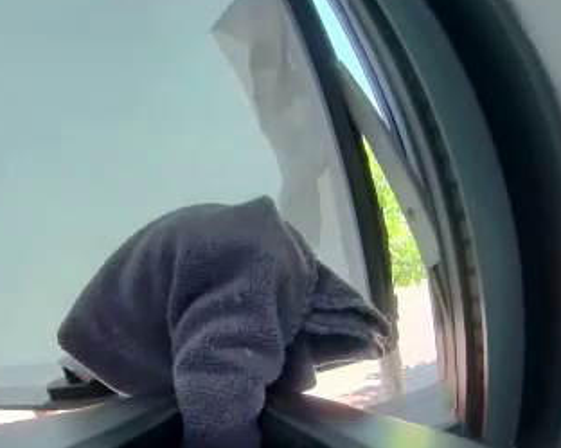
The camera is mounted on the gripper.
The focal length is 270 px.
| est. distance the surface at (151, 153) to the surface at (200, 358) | 288 mm |
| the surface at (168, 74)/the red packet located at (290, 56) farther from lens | Not found |
